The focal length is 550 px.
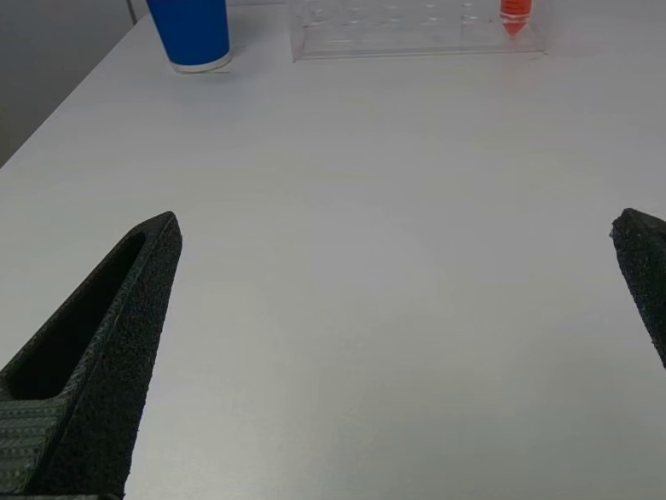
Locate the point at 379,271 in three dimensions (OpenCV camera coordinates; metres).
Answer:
(0.026, 0.012, 0.308)

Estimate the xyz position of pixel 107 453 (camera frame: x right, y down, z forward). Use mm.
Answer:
(-34, 31, 85)

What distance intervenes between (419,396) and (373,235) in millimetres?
115

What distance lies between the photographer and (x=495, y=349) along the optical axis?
0.262 metres

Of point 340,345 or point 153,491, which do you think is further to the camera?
point 340,345

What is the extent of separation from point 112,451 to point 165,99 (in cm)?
45.5

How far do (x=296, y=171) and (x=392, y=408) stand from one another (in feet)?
0.650

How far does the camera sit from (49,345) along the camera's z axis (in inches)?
3.35

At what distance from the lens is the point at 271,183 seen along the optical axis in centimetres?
38.2

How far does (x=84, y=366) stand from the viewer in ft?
0.268

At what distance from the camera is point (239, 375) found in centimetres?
26.5

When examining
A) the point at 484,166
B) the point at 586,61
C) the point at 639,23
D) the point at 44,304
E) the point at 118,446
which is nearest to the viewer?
the point at 118,446

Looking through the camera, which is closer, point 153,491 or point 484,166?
point 153,491

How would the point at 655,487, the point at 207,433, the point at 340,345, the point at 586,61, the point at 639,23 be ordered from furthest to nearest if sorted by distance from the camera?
the point at 639,23 → the point at 586,61 → the point at 340,345 → the point at 207,433 → the point at 655,487

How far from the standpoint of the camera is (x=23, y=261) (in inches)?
13.46

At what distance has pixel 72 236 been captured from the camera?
1.170 feet

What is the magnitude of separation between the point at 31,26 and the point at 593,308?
0.784 meters

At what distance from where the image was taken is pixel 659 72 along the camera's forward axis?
1.516 ft

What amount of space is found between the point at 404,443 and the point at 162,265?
15.8 centimetres

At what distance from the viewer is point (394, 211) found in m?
0.348

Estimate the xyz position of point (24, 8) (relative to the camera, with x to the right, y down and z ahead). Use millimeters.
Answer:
(-402, -316, 728)

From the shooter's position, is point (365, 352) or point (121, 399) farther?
point (365, 352)

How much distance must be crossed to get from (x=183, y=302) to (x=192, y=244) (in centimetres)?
4.8
